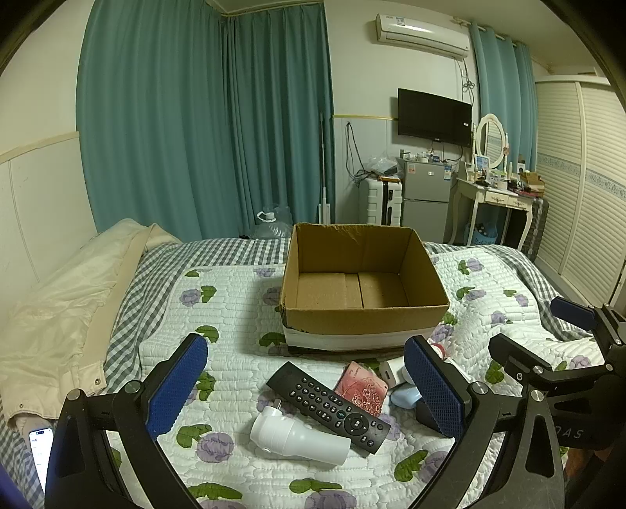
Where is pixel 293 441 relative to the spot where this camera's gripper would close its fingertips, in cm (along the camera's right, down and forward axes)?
(-0.9, 13.0, 5.5)

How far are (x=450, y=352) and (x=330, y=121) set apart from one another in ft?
6.750

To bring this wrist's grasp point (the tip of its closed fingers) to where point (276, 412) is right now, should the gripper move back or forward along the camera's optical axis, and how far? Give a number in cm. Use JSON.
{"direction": "forward", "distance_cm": 8.1}

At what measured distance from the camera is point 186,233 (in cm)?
138.4

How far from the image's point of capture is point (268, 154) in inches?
80.69

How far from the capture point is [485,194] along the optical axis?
1428mm

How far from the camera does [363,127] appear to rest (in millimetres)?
1780

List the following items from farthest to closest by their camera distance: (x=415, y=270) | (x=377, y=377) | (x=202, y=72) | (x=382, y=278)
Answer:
(x=202, y=72) → (x=382, y=278) → (x=415, y=270) → (x=377, y=377)

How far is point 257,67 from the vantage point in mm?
1607

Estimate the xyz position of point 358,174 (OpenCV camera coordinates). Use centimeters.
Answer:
(48.0, -80.9, 196.6)

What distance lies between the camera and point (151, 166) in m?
1.022

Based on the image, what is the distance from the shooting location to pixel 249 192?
2204 millimetres

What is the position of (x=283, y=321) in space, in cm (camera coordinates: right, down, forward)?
(-2.4, 6.6, 28.7)

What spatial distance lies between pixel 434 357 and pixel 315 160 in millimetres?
2201

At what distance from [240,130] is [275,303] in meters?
2.054

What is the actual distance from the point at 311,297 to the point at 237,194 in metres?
2.018

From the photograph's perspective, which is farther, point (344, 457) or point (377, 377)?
point (377, 377)

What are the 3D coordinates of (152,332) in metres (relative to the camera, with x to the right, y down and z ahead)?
(-0.259, 0.112, 0.343)

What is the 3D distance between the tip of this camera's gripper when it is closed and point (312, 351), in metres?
0.226

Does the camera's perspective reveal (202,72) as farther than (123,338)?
Yes

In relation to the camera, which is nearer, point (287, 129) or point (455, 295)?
point (455, 295)

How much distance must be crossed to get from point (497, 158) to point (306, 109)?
6.100 ft

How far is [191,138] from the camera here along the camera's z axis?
1.310 m

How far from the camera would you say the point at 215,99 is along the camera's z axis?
1544 mm

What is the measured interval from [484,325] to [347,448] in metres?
0.293

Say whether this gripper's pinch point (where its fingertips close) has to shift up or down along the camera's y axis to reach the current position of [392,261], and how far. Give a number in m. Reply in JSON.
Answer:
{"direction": "up", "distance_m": 0.046}

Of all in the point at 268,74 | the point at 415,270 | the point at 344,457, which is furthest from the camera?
the point at 268,74
